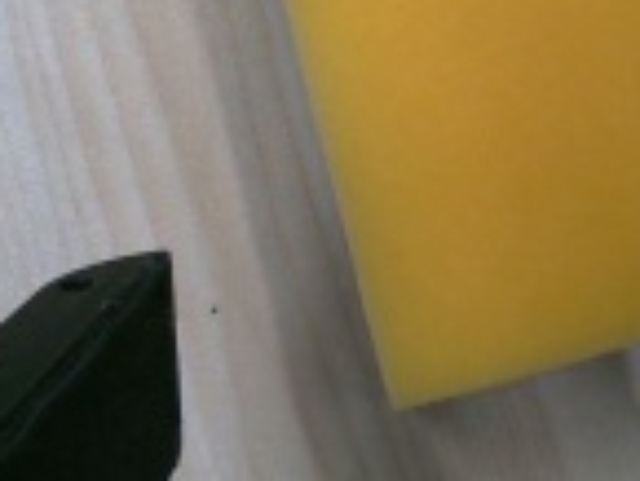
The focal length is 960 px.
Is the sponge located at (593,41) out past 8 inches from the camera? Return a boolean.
false
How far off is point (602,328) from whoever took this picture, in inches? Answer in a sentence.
It's roughly 4.4 inches from the lens.
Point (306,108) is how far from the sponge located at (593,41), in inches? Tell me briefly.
Straight line: 2.0 inches.
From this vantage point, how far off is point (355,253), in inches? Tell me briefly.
Looks like 4.8 inches.
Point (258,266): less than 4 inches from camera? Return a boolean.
false
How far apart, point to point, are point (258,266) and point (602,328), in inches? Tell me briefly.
Around 2.2 inches.
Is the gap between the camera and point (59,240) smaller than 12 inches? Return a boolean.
true
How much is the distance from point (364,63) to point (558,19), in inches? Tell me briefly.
Estimated: 1.0 inches.
